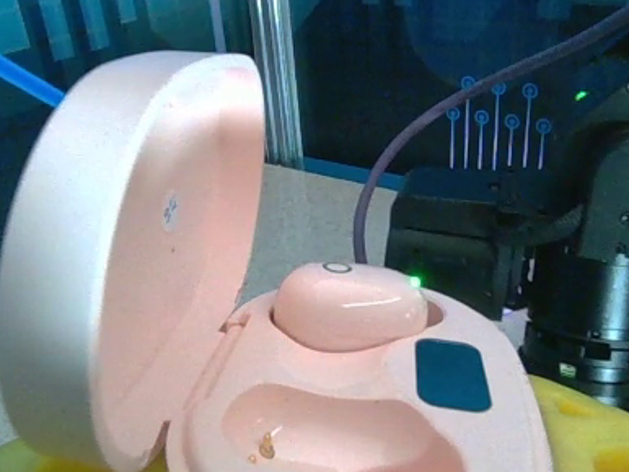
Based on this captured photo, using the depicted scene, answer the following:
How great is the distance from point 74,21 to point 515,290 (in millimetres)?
521

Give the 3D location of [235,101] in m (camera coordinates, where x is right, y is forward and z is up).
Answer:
(-0.011, 0.090, 0.019)

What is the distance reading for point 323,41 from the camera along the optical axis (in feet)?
2.646

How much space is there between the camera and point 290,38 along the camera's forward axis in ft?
2.715

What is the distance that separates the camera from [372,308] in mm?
88

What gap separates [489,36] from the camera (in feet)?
2.217

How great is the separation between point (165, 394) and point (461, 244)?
0.229 metres

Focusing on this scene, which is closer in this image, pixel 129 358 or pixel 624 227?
pixel 129 358

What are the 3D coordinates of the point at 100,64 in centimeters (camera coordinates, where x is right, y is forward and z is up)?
(-22.1, 65.5, 17.8)

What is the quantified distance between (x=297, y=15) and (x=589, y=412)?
0.795 meters

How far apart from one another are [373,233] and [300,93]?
277 millimetres

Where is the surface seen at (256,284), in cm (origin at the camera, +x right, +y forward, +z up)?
(-5.6, 63.0, -4.6)

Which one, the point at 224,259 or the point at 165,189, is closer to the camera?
the point at 165,189

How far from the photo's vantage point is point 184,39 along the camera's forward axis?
73.8 centimetres

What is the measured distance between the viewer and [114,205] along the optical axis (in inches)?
2.14

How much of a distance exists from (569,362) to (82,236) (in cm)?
27.5

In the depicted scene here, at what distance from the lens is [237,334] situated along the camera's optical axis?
0.305 ft

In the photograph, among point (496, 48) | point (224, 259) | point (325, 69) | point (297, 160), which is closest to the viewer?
point (224, 259)

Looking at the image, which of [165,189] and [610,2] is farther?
[610,2]

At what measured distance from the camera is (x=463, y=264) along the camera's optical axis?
292 millimetres

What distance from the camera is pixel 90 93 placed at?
0.199 ft

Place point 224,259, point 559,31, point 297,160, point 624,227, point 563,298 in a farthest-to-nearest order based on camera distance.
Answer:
1. point 297,160
2. point 559,31
3. point 563,298
4. point 624,227
5. point 224,259
